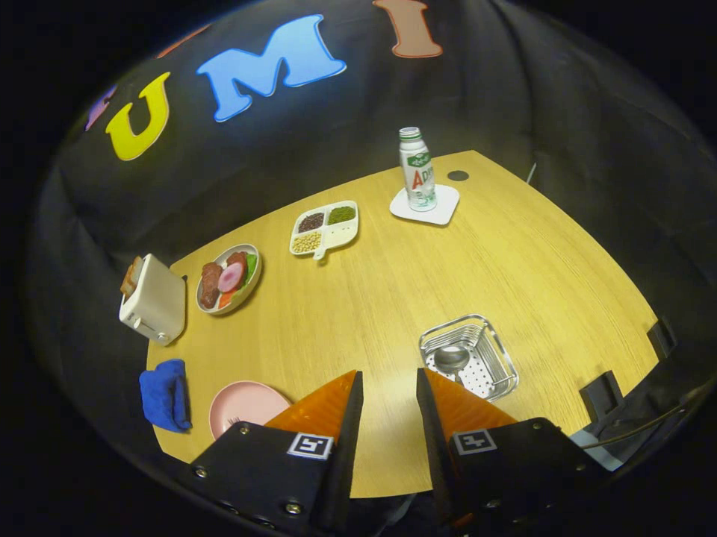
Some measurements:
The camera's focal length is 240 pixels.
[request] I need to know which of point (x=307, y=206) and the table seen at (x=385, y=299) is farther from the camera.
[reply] Point (x=307, y=206) lies farther out.
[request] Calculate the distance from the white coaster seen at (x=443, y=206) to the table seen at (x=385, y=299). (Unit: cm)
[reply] I'd say 25.8 centimeters.
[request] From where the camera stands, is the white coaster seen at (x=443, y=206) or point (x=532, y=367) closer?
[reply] Point (x=532, y=367).
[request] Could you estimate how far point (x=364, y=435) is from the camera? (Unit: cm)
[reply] Its depth is about 22.4 centimeters.
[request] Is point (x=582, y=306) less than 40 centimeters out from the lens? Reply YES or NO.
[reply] YES
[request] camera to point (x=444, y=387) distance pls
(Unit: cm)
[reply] About 10.8 centimeters.
